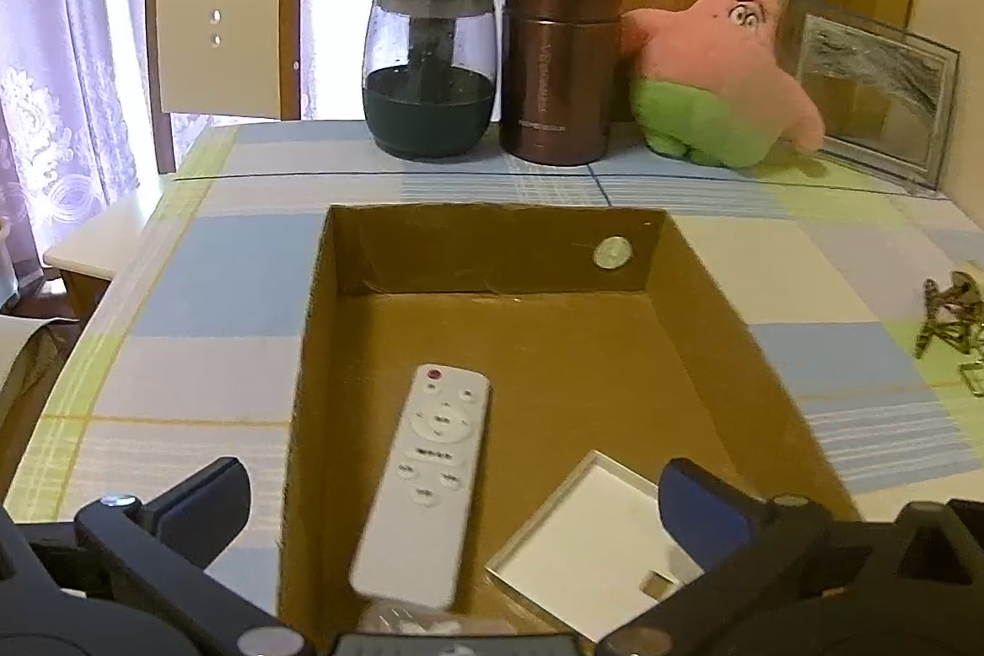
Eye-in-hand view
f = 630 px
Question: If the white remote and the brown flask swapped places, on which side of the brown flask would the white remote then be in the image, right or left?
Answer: Right.

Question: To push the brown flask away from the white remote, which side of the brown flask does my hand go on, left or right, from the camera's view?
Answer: Left.

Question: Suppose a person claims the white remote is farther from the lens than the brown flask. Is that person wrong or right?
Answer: Wrong.

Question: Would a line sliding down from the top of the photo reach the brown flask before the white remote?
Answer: Yes.

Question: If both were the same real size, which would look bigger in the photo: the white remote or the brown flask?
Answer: The white remote.

